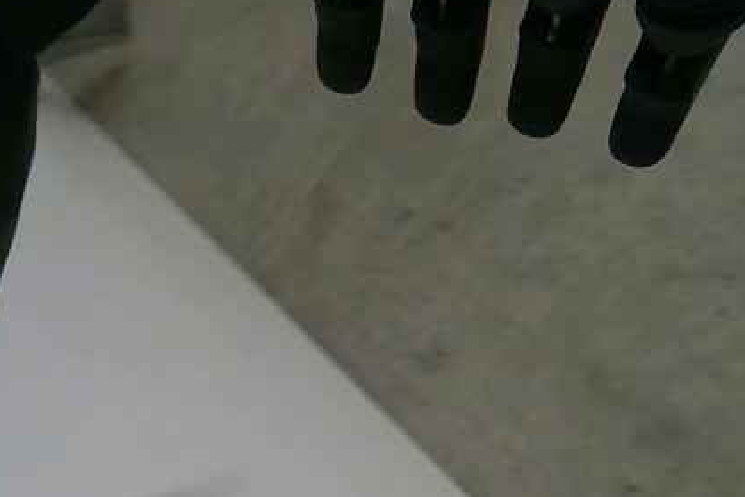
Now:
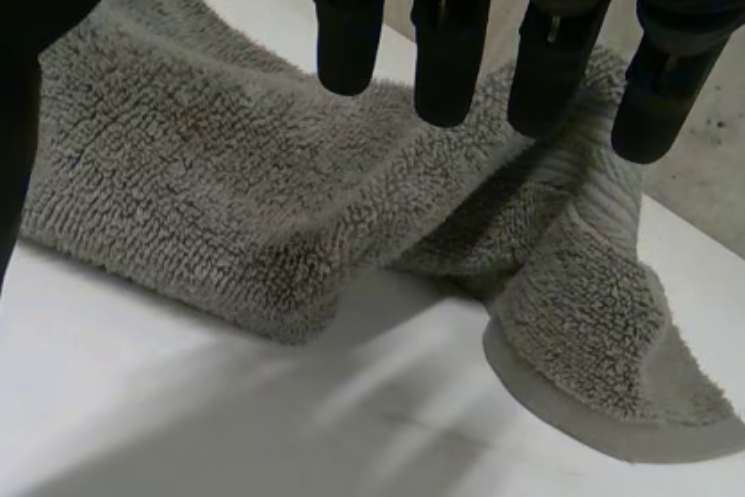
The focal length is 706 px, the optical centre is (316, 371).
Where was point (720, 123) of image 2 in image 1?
[439, 352]
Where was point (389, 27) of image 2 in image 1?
[172, 202]
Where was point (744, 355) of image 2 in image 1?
out of view
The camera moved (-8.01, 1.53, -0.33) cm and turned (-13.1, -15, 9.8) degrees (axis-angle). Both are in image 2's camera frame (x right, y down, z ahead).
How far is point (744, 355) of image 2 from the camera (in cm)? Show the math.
Match in image 1: out of view, so can't triangulate
Depth by eye ≈ 41.1 cm
